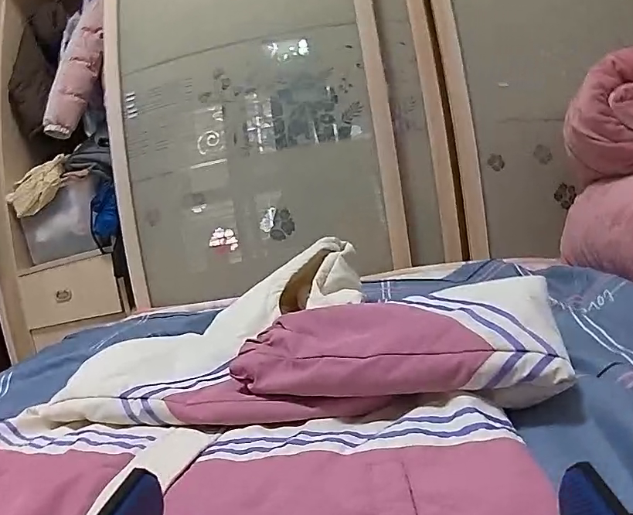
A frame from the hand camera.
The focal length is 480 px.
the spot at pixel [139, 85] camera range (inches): 52.1
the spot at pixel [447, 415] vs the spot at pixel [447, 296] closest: spot at pixel [447, 415]
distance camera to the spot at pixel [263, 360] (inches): 16.6
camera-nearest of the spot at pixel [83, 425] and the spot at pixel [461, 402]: spot at pixel [461, 402]
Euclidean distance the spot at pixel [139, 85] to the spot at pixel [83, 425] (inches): 46.0
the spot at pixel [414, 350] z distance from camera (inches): 14.6
